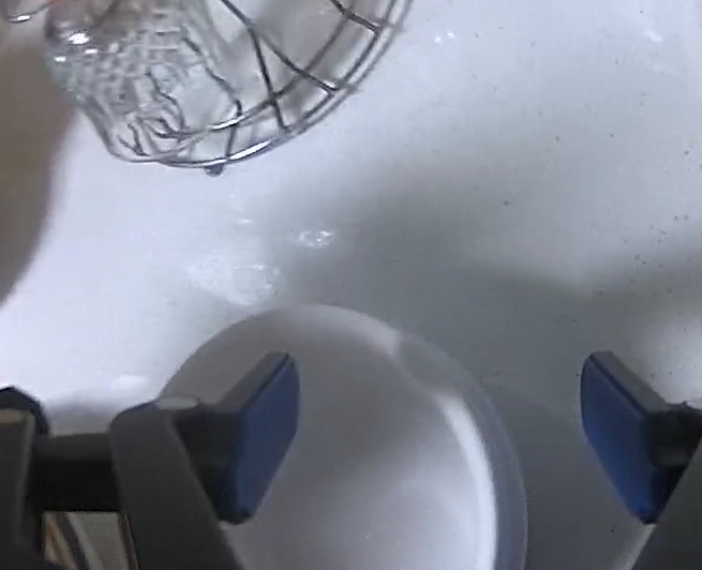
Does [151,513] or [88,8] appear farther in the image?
[88,8]

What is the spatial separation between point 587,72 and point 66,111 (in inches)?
11.25

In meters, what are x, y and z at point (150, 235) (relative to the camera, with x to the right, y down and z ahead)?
(-0.090, -0.021, 0.349)

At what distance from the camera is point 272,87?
0.327 m

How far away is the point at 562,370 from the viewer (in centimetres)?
24.0

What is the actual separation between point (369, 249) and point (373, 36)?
0.315 feet

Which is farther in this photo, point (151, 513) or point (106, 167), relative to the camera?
point (106, 167)

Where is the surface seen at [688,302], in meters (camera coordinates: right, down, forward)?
(0.102, 0.007, 0.226)

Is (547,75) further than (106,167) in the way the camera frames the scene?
No

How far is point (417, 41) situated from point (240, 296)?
0.124 metres

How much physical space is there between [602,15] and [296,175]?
13.6cm

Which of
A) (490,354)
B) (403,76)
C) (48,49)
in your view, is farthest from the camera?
(403,76)

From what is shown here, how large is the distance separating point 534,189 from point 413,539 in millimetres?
123

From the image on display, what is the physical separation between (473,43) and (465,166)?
54 millimetres

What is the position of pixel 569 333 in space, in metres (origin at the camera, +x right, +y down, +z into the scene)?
(0.068, 0.016, 0.243)

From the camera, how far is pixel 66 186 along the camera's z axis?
0.393 metres

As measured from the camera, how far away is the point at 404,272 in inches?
10.99

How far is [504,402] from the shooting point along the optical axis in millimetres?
246

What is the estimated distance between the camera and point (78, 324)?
1.165 feet

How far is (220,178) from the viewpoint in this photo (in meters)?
0.338

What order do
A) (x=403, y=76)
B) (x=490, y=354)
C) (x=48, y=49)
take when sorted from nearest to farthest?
(x=490, y=354) < (x=48, y=49) < (x=403, y=76)

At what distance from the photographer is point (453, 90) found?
11.55 inches

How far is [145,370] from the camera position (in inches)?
12.81
